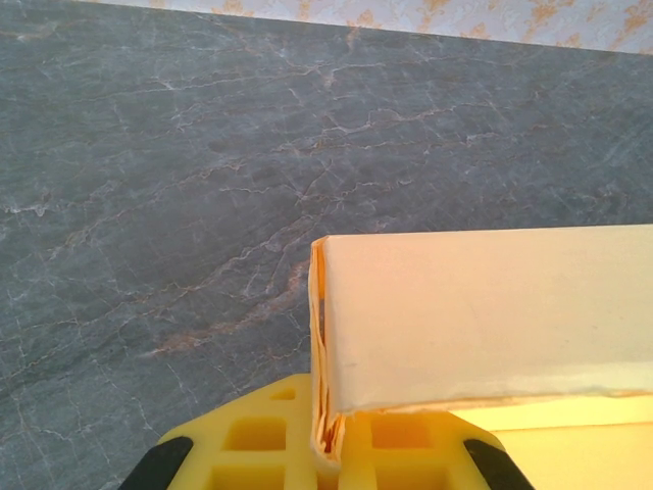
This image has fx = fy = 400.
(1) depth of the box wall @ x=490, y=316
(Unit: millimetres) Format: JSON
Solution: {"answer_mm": 67}
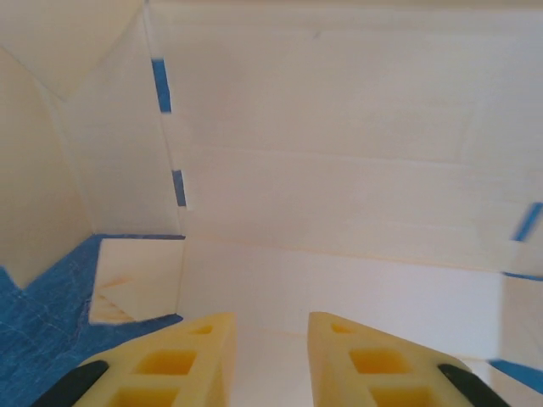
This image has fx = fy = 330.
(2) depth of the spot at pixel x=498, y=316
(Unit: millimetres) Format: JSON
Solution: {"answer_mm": 174}
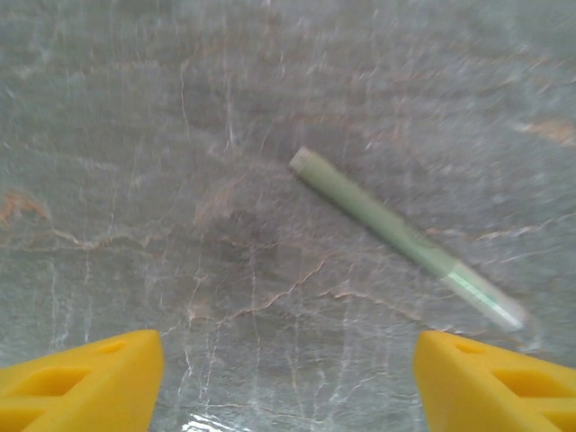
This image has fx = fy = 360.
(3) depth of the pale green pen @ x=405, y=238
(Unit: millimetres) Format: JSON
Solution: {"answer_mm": 156}
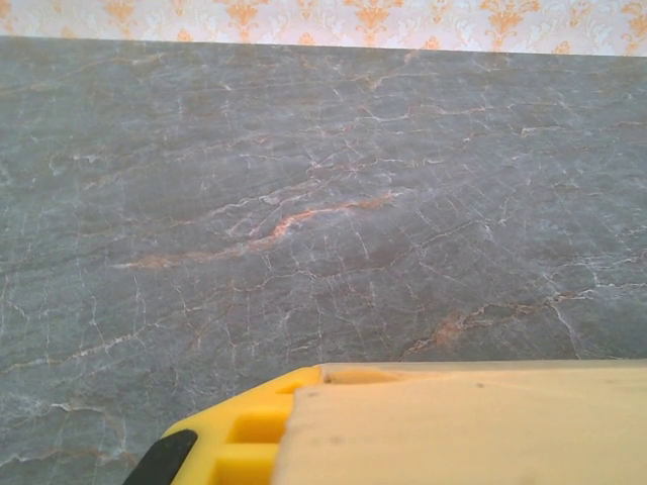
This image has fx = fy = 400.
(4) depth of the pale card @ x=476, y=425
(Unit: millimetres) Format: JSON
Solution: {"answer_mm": 66}
